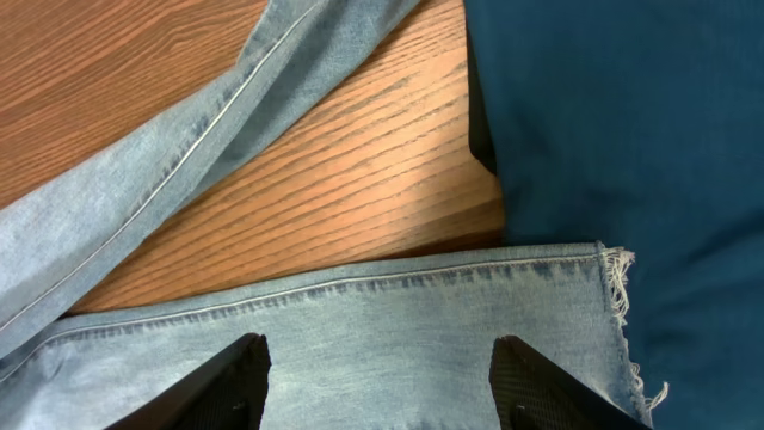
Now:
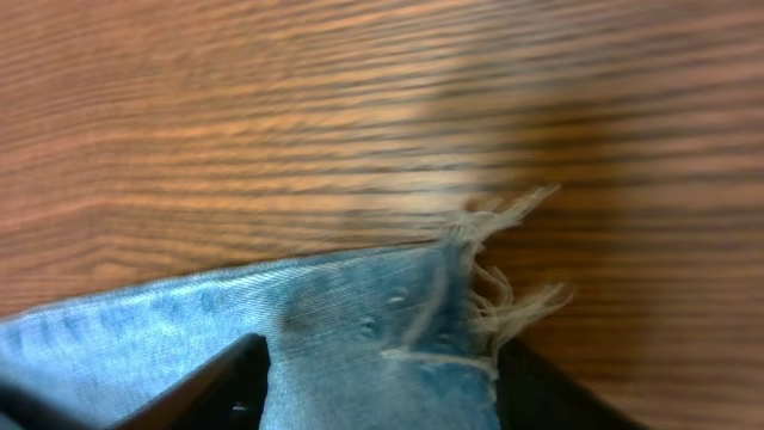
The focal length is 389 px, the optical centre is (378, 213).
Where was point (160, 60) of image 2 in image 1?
out of view
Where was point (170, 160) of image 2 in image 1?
out of view
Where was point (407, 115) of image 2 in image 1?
out of view
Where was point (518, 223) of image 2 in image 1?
out of view
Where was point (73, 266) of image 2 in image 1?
[159, 51]
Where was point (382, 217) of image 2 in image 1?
out of view
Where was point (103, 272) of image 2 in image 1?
[175, 47]
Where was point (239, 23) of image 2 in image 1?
out of view
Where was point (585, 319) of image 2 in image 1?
out of view
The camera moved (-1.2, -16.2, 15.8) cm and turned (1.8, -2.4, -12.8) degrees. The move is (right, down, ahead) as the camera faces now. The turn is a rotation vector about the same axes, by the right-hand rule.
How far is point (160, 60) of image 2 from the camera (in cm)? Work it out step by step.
Match in image 1: out of view, so can't triangulate
Depth ≈ 11.4 cm
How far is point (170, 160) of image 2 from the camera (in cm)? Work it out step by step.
Match in image 1: out of view, so can't triangulate
Depth ≈ 11.9 cm
